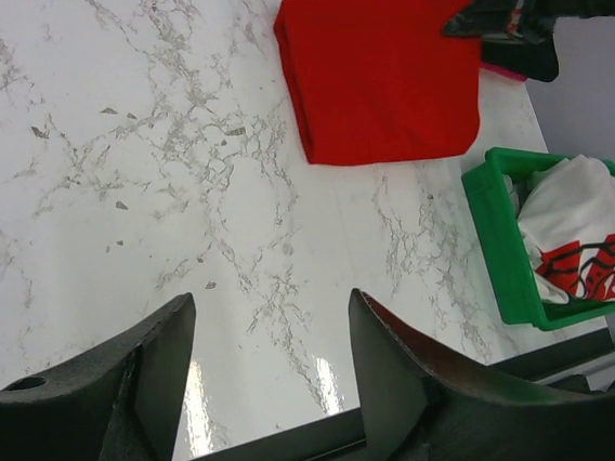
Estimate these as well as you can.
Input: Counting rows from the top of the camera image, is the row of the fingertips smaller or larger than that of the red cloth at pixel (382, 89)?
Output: larger
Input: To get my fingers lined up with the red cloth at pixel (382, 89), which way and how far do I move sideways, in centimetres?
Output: 12.9 centimeters right
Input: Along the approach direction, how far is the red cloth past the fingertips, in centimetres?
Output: 37.9 centimeters
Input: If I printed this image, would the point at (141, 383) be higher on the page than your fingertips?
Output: no
